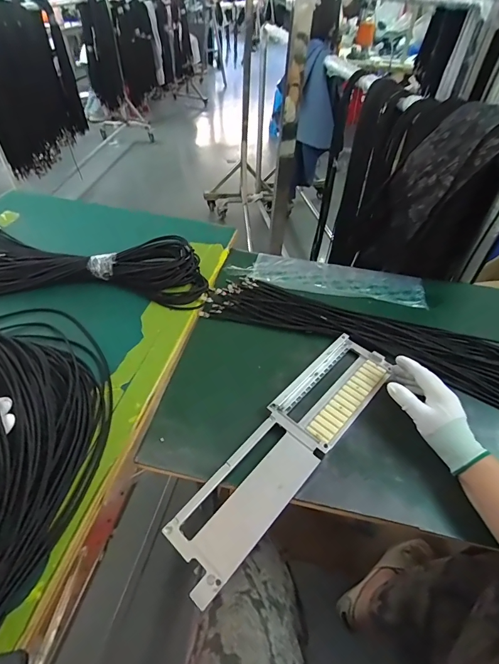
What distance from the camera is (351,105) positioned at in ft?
3.425

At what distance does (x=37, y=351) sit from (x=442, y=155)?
28.59 inches

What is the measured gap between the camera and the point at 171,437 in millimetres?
480

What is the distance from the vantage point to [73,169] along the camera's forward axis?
244.8 centimetres

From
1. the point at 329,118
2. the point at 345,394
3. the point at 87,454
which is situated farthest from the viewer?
the point at 329,118

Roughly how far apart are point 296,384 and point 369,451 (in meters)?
0.134

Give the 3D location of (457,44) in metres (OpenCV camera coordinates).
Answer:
(0.752, -1.043, 1.299)

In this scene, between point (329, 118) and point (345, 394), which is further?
point (329, 118)

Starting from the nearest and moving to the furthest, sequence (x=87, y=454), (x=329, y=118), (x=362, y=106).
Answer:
1. (x=87, y=454)
2. (x=362, y=106)
3. (x=329, y=118)

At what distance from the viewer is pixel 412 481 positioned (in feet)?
1.507

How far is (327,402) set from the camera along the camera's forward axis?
52.3cm

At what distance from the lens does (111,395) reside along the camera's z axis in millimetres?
501

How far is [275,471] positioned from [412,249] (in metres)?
0.541

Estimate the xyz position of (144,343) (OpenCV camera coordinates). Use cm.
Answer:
(-16.8, 1.9, 57.2)

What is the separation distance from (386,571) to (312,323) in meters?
0.508

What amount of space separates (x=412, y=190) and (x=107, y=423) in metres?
0.647

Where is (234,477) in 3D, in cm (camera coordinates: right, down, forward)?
(-1.9, 18.2, 45.0)

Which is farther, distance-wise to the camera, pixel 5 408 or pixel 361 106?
pixel 361 106

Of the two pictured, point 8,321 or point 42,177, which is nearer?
point 8,321

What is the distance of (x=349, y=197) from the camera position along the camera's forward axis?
3.606 feet

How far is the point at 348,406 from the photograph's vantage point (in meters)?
0.517

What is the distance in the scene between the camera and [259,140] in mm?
2095

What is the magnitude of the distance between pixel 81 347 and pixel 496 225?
73.8cm
